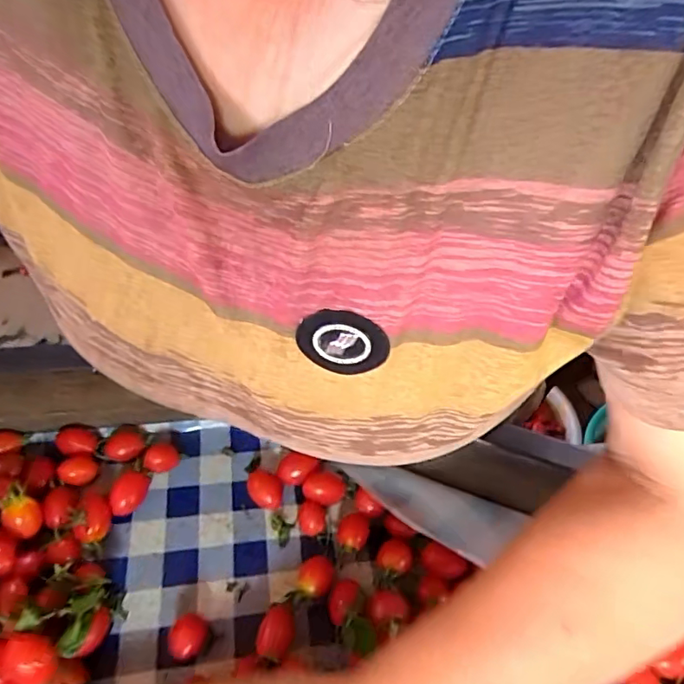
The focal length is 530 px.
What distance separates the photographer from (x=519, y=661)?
0.238 metres

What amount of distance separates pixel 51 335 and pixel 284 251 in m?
1.739

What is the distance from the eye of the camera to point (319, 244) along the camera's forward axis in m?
0.196

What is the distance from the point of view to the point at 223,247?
0.214m

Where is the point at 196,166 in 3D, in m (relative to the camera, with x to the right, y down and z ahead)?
(-0.056, -0.067, 0.203)

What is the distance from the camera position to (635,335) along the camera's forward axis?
0.656 feet

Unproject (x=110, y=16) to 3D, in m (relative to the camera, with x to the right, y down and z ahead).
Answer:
(-0.080, -0.112, 0.182)

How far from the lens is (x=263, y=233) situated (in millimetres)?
211

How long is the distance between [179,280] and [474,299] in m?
0.122

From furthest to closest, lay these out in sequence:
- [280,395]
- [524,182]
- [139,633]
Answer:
[139,633] > [280,395] > [524,182]

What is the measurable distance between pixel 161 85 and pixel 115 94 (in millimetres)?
19

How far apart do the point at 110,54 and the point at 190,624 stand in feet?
1.038

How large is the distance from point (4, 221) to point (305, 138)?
0.538ft

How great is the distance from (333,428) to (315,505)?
0.179 metres

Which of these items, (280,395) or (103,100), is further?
(280,395)

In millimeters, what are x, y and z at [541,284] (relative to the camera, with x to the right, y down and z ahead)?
(66, -19, 174)

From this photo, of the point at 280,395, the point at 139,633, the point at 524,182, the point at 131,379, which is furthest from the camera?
the point at 139,633

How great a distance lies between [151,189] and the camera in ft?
0.685

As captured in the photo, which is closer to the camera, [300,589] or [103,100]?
[103,100]

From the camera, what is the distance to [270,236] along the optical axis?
0.209 metres

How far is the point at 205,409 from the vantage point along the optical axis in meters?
0.270

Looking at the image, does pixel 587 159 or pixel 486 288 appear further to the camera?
pixel 486 288

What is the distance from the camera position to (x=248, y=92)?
18.8cm
